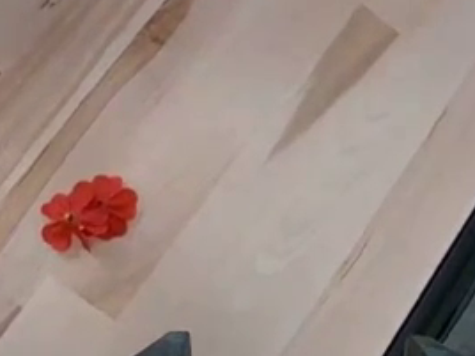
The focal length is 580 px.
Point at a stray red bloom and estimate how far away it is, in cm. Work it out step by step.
Pixel: (91, 213)
Opposite edges: (40, 231), (135, 195)
Size in pixels = sqrt((135 - 40)**2 + (231 - 195)**2) = 102 px
True size ~ 5.4 cm
Depth = focal length * true size / size in pixels = 580 * 5.4 / 102 = 30.7 cm
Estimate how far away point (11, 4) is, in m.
0.320
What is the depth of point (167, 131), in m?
0.331
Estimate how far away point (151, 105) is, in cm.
33.0
